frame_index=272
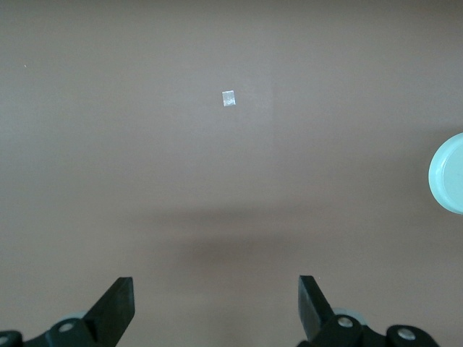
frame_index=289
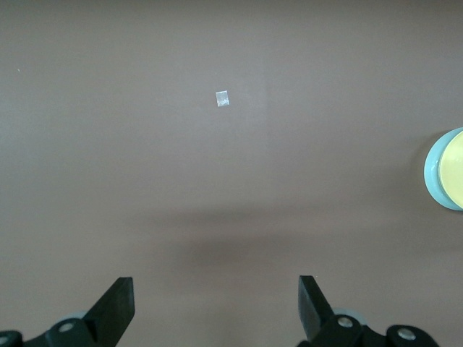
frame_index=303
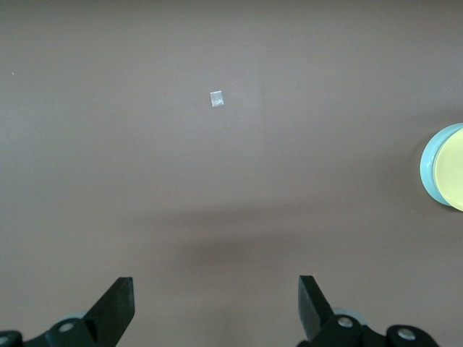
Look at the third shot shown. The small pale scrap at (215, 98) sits 0.581 m from the camera.
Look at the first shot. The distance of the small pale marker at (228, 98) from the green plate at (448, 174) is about 0.486 m.
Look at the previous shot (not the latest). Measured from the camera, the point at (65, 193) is 0.605 m away.
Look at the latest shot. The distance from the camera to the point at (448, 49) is 0.567 m.
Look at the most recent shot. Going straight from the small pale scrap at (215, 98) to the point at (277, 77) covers 0.134 m.
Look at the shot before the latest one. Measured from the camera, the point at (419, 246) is 0.616 m away.
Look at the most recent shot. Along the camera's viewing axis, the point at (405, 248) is 0.618 m out.
